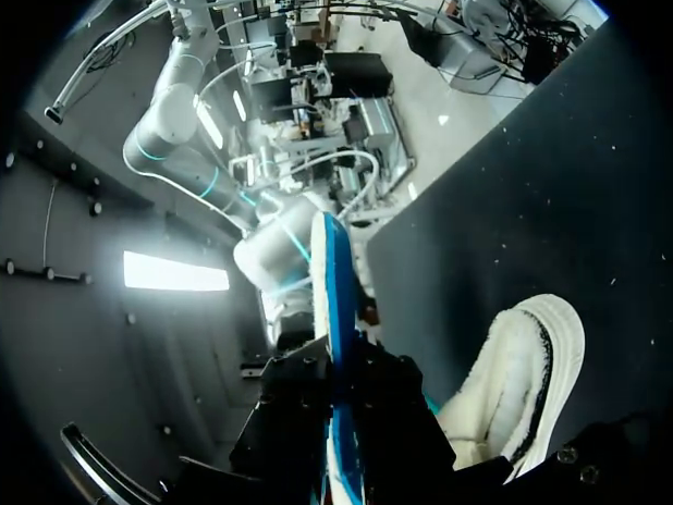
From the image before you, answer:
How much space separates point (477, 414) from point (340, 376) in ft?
0.503

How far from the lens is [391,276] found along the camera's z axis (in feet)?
1.671

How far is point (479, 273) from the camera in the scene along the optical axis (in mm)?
208

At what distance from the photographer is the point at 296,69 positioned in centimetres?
318.7

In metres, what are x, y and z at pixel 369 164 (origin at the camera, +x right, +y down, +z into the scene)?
(0.334, -0.886, 2.197)

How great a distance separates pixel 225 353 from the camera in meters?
4.075

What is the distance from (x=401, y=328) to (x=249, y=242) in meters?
0.372

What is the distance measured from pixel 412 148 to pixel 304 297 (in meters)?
1.716

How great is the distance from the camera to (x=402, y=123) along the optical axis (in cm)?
167.0

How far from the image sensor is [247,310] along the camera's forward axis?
5.465 m

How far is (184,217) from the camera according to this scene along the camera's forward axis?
10.650ft

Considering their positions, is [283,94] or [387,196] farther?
[387,196]

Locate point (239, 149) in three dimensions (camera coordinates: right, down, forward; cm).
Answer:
(-252.7, -266.9, 516.8)

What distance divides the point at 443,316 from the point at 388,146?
1891 mm

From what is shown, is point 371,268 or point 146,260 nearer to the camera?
point 371,268

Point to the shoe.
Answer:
(524, 369)

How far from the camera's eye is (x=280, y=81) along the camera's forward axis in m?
1.558

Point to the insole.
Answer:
(322, 272)

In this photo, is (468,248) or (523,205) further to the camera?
(468,248)
